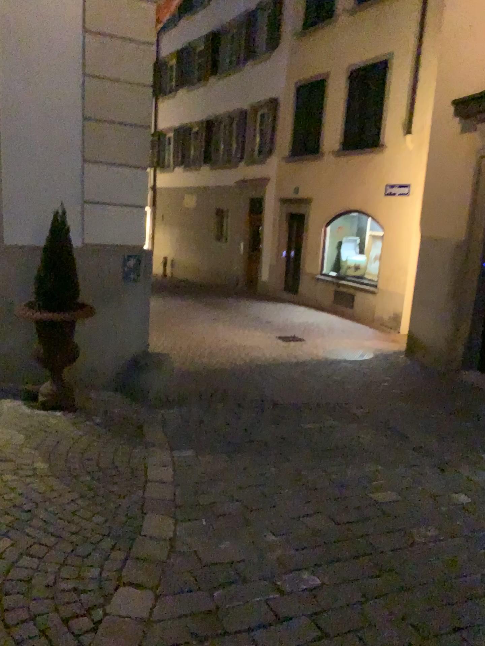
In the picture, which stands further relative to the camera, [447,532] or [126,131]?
[126,131]

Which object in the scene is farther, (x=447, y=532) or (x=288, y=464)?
(x=288, y=464)

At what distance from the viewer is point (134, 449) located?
3.40 m

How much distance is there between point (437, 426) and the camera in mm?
4328

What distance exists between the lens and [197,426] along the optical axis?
4012 millimetres

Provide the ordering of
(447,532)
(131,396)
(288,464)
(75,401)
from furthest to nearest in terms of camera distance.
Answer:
(131,396) → (75,401) → (288,464) → (447,532)

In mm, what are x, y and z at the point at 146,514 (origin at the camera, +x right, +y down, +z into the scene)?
(-466, 976, 2627)

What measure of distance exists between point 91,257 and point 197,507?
239 centimetres

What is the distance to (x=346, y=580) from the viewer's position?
2.25 meters

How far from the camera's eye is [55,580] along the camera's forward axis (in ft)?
6.72

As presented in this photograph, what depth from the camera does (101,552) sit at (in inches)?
89.3

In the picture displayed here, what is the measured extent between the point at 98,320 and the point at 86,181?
3.71 feet

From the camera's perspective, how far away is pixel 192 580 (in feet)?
7.18

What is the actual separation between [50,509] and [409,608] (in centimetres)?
163

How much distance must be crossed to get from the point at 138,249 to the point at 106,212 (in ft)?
1.35

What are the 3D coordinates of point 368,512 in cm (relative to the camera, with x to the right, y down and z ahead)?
(67, 104, 284)

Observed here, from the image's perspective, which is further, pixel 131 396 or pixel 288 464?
pixel 131 396

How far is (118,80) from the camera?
4180 mm

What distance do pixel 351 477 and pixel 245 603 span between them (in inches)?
54.1

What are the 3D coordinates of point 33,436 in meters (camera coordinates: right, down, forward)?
(-1.28, 0.74, 3.29)

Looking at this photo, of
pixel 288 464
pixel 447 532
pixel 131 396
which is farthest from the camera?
pixel 131 396

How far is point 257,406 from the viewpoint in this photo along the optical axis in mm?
4645

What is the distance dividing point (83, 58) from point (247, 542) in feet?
11.8
